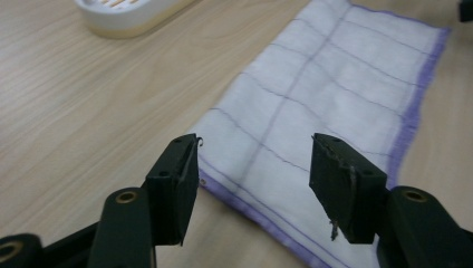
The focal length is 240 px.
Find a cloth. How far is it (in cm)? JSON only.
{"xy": [336, 80], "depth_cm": 21.1}
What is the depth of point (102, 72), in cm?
19.1
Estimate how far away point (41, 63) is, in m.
0.191
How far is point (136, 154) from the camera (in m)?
0.157
